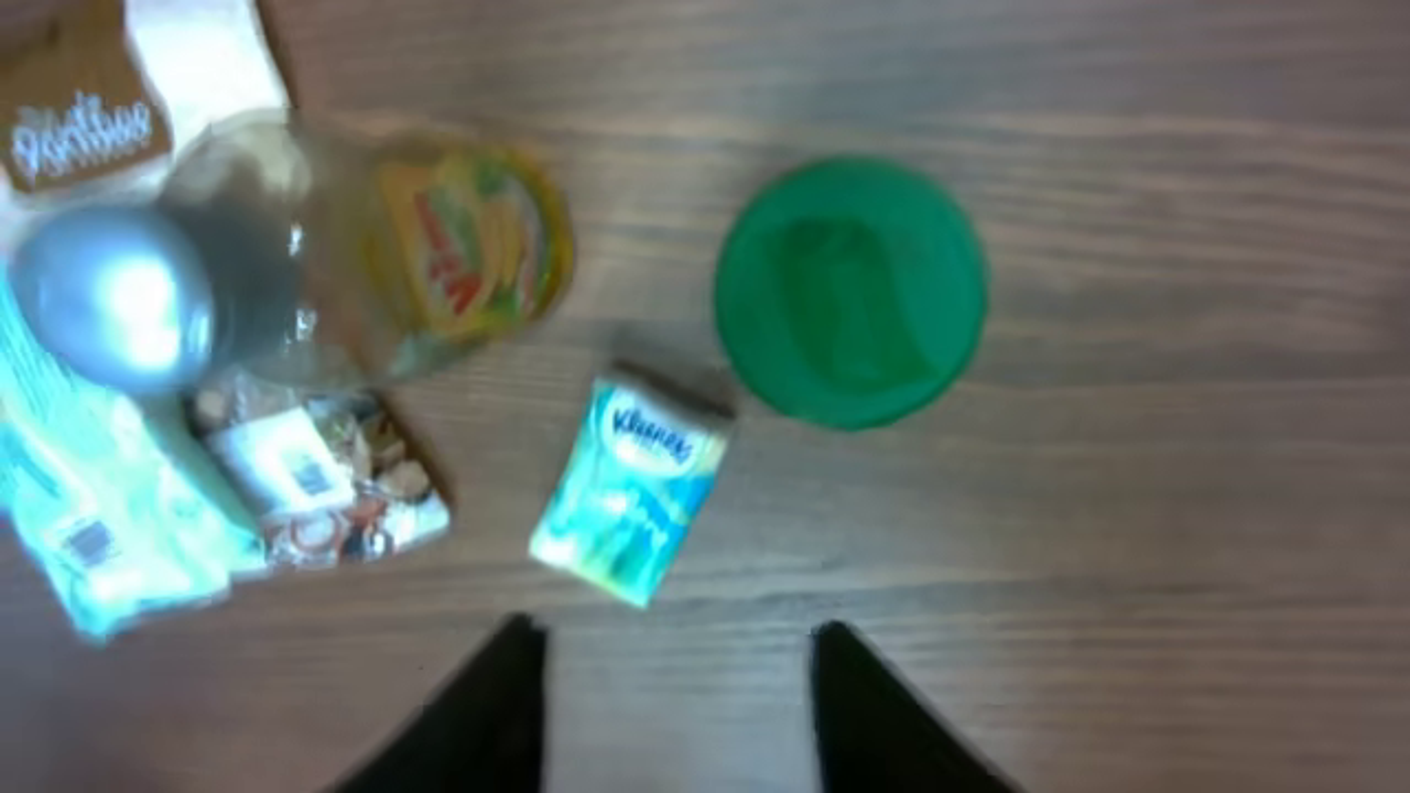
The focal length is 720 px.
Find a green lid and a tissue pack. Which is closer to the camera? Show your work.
Green lid: at (851, 287), depth ≈ 16.7 cm
Tissue pack: at (633, 490), depth ≈ 25.0 cm
Compare the depths: 16.7 < 25.0
Answer: green lid
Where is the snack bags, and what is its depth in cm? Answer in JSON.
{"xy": [133, 507], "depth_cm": 24.4}
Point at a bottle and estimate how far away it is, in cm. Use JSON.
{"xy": [331, 278], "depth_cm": 13.0}
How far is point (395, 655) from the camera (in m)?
0.318
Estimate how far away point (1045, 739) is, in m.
0.287
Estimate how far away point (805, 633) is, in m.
0.288
